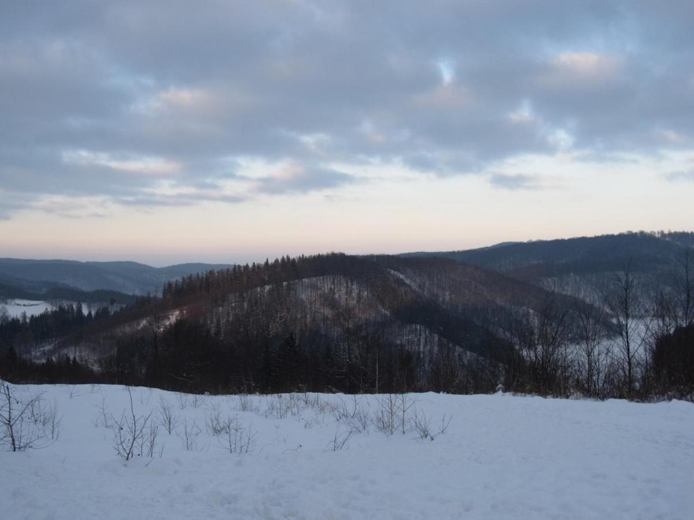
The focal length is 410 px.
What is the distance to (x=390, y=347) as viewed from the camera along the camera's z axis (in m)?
44.4

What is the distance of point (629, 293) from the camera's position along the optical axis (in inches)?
733

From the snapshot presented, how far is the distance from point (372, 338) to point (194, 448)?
29385 mm

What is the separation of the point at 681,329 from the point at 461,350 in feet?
133

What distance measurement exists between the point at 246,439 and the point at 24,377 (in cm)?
3495

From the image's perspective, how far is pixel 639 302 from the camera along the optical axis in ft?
64.5

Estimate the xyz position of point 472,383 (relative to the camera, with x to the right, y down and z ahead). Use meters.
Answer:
(6.63, 6.51, 21.69)

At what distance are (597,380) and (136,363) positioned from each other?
5658cm

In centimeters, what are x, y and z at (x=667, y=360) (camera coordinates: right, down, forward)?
(1221, 385, 1570)

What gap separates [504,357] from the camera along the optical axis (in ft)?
76.3

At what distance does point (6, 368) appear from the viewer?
33656 mm

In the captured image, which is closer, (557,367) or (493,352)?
(557,367)

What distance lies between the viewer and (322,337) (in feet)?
234

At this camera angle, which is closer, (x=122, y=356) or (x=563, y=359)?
(x=563, y=359)

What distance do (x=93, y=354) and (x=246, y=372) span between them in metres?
53.7

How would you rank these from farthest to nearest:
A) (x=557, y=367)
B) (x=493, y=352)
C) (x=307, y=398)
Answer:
(x=493, y=352) → (x=557, y=367) → (x=307, y=398)

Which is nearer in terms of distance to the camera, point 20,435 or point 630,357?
point 20,435

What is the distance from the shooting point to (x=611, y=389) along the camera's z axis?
15.0 m

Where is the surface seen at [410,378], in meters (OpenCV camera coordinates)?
(4.25, 7.93, 27.59)

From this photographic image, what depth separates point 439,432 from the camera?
24.9 feet

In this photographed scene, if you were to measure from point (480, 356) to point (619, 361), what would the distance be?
23.9m

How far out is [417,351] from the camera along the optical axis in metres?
65.6

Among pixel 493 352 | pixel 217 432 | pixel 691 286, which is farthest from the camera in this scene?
pixel 493 352
